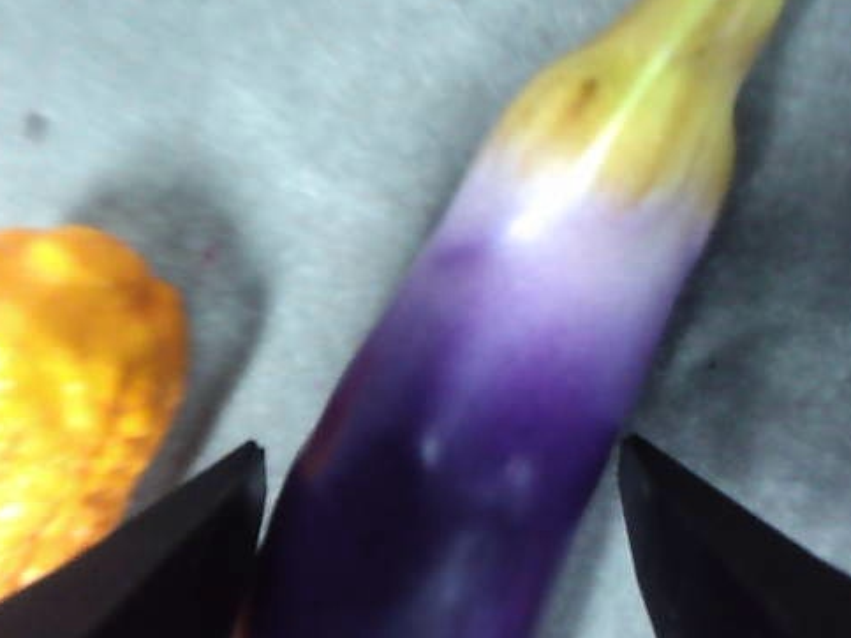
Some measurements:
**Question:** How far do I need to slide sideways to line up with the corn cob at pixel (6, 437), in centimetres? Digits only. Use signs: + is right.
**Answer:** -6.6

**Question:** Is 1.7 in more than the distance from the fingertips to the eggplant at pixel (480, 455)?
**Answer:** Yep

